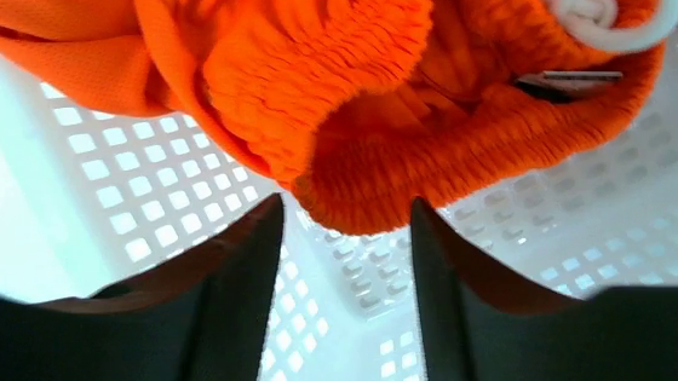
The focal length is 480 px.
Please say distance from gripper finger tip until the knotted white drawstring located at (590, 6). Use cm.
10.0

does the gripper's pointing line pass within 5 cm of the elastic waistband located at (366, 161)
Yes

